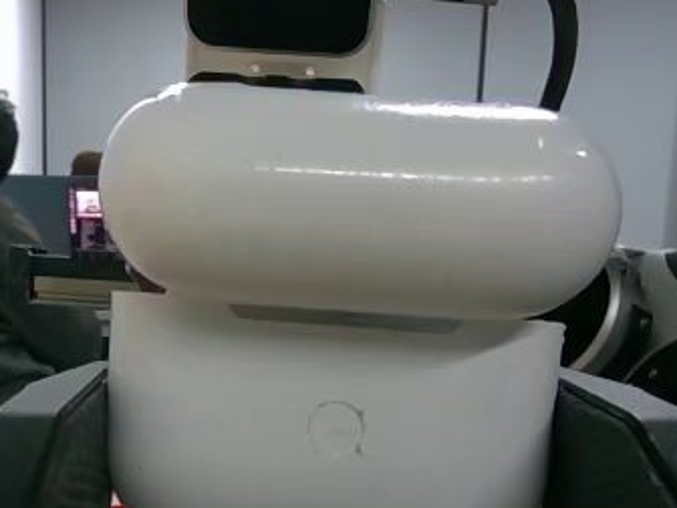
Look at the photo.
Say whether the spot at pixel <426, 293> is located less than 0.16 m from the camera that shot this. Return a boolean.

True

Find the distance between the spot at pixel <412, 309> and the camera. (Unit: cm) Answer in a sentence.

Relative to the camera, the spot at pixel <412, 309> sits at a depth of 8 cm.

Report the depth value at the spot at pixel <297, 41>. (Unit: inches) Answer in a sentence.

The spot at pixel <297, 41> is at a depth of 7 in.

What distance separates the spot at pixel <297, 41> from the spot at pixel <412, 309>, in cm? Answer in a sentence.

A straight line from the spot at pixel <297, 41> to the spot at pixel <412, 309> would be 10 cm long.

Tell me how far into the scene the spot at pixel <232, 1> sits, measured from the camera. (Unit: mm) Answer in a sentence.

The camera is separated from the spot at pixel <232, 1> by 165 mm.

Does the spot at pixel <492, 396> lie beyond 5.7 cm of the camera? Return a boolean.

True

